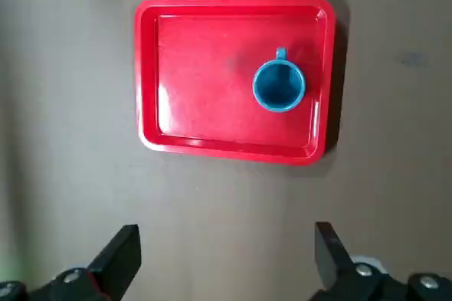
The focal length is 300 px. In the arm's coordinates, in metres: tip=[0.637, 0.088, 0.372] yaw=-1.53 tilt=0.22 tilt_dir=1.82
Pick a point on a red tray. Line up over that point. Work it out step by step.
Red tray: at (191, 112)
Where the gripper would land: (288, 119)
Gap right in the image ≈ -0.175 m
Gap up in the image ≈ 0.009 m
Image right, in the arm's axes = (cos(yaw), sin(yaw)) = (cos(-1.53), sin(-1.53)) = (0.041, -0.999)
Image up, in the arm's axes = (-sin(yaw), cos(yaw)) = (0.999, 0.041)
Move = gap right * image right + gap up * image up = -0.175 * (0.041, -0.999) + 0.009 * (0.999, 0.041) = (0.002, 0.175) m
New position = tip + move = (0.637, 0.088) + (0.002, 0.175) = (0.639, 0.263) m
Distance to move = sqrt(0.002^2 + 0.175^2) = 0.175 m
Lined up to begin with (within 0.02 m)? 0.175 >= 0.02, so no
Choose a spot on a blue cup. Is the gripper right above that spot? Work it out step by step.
Blue cup: at (278, 85)
Where the gripper would land: (288, 119)
Gap right in the image ≈ -0.017 m
Gap up in the image ≈ 0.059 m
Image right, in the arm's axes = (cos(yaw), sin(yaw)) = (cos(-1.53), sin(-1.53)) = (0.041, -0.999)
Image up, in the arm's axes = (-sin(yaw), cos(yaw)) = (0.999, 0.041)
Move = gap right * image right + gap up * image up = -0.017 * (0.041, -0.999) + 0.059 * (0.999, 0.041) = (0.058, 0.019) m
New position = tip + move = (0.637, 0.088) + (0.058, 0.019) = (0.695, 0.107) m
Distance to move = sqrt(0.058^2 + 0.019^2) = 0.061 m
Lined up (within 0.02 m)? 0.061 >= 0.02, so no
